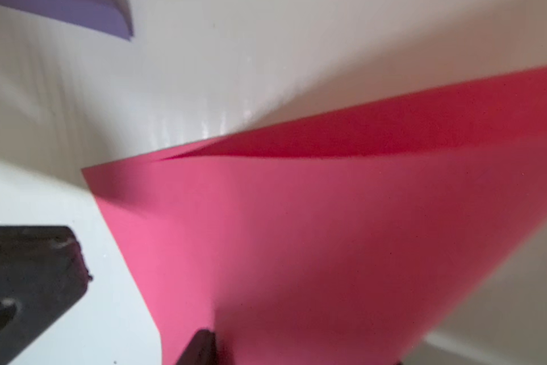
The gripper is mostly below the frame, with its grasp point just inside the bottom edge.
Q1. In the wrist camera image, what side-to-side and up-down translation aligns the tool tip with the paper at pixel column 310, row 236, in cm?
A1. Right: 0.5 centimeters / up: 3.5 centimeters.

